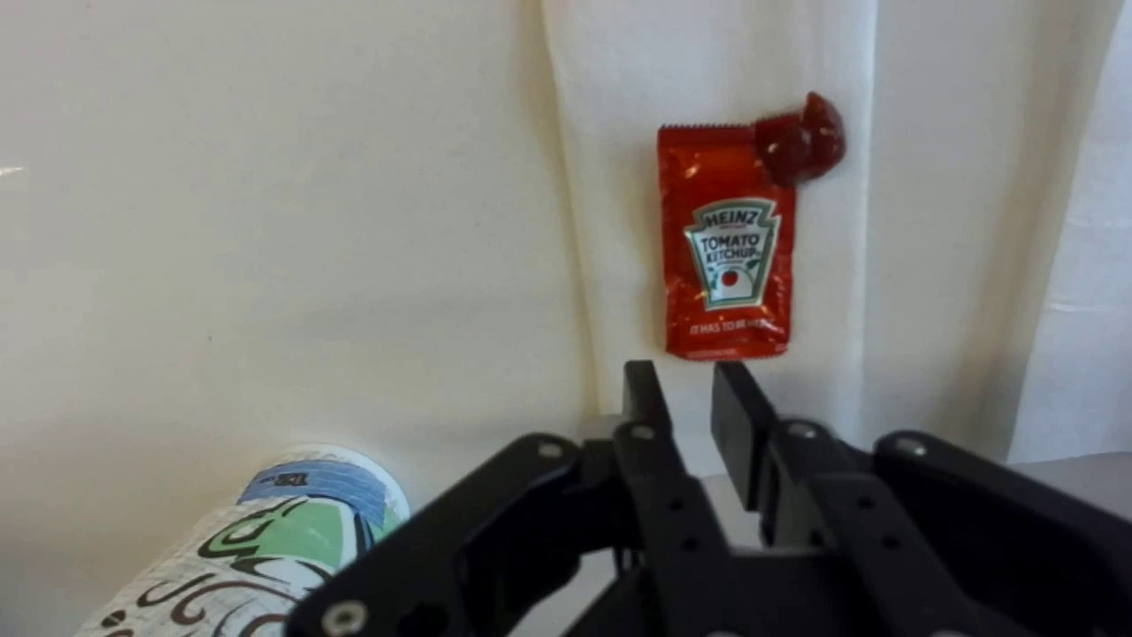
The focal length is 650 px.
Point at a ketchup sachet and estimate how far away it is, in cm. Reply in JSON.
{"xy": [728, 243], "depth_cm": 18.6}
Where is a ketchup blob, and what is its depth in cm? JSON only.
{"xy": [809, 141], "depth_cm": 17.0}
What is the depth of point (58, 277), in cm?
21.0
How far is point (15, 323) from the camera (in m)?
0.219
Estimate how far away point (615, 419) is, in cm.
21.5
